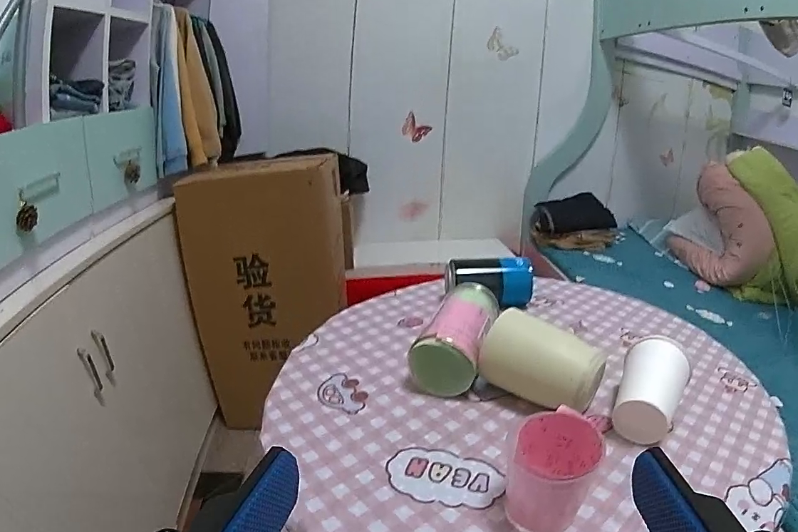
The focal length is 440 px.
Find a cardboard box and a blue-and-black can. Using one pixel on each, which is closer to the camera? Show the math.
Cardboard box: pixel (260, 229), depth: about 103.7 cm
Blue-and-black can: pixel (506, 277), depth: about 57.4 cm
Compare the depths: 57.4 < 103.7
Closer: blue-and-black can
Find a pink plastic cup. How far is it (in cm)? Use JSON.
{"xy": [557, 448], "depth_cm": 28.5}
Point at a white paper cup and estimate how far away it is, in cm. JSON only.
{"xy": [656, 370], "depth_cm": 37.1}
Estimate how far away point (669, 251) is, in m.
1.757
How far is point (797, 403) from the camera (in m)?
0.849
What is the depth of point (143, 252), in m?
0.835
